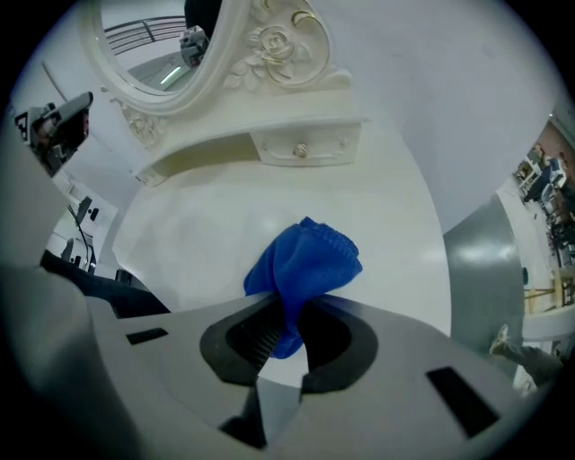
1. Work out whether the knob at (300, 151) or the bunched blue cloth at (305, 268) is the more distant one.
The knob
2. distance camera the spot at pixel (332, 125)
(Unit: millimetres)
155 millimetres
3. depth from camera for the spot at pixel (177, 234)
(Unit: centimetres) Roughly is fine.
24 centimetres
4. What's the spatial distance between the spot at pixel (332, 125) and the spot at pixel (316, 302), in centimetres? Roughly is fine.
21 centimetres
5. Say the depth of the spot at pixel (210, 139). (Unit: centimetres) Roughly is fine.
20 centimetres
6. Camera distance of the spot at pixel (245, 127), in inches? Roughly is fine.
7 inches
